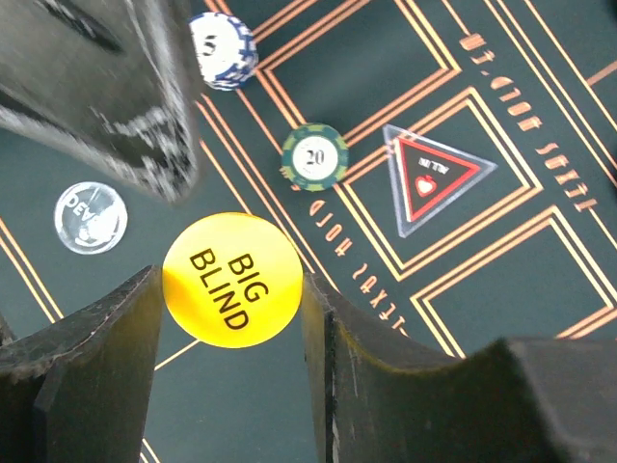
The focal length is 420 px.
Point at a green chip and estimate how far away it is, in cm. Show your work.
Position in the image: (316, 149)
Edge pixels: (315, 123), (315, 190)
Span in the image = 190 - 123 = 67 px
Real span ≈ 4.0 cm
Distance from the camera = focal length * real span / span in the image = 420 * 4.0 / 67 = 25.1 cm
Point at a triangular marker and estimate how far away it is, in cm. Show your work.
Position in the image: (435, 171)
Edge pixels: (406, 236), (441, 144)
Span in the image = sqrt((441 - 406)^2 + (236 - 144)^2) = 98 px
Real span ≈ 6.2 cm
Distance from the camera = focal length * real span / span in the image = 420 * 6.2 / 98 = 26.6 cm
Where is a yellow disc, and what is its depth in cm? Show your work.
Position in the image: (230, 269)
Edge pixels: (232, 212), (232, 347)
Span in the image = 347 - 212 = 135 px
Real span ≈ 5.0 cm
Distance from the camera = focal length * real span / span in the image = 420 * 5.0 / 135 = 15.6 cm
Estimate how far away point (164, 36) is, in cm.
7.8
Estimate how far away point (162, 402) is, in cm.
28.6
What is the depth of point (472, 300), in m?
0.265
